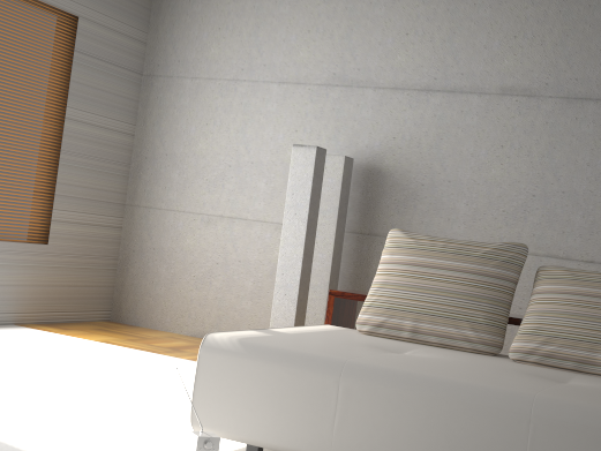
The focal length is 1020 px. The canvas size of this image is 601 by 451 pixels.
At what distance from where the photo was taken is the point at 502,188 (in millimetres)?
8047

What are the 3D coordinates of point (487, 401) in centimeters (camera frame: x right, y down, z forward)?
(72, 68, 400)

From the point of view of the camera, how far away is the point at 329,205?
8222 millimetres

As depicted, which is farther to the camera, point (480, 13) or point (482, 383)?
point (480, 13)

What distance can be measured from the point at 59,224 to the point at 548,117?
13.3 feet

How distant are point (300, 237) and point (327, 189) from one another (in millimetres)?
725

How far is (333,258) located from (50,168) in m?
2.58

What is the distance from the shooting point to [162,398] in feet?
18.8

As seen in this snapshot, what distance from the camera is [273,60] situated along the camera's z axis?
889 cm

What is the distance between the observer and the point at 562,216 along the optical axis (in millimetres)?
7857

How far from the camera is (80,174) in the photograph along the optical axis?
8.71 m

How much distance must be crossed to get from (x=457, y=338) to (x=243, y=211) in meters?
3.87

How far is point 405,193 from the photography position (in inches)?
329

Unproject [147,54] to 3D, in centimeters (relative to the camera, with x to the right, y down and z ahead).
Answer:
(-143, -160, 941)

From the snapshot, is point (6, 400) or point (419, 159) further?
point (419, 159)

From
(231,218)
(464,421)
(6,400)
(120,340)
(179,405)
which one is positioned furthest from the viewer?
(231,218)

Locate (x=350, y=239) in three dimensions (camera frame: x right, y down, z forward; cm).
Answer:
(41, 11, 851)

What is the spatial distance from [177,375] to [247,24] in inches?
144

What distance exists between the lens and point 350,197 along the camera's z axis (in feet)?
28.0

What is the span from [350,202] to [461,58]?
1.48 m

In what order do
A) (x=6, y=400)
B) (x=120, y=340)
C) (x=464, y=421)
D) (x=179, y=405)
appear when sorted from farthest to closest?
(x=120, y=340)
(x=179, y=405)
(x=6, y=400)
(x=464, y=421)

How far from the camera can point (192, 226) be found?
9.11 meters

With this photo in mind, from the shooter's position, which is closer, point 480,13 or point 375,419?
point 375,419
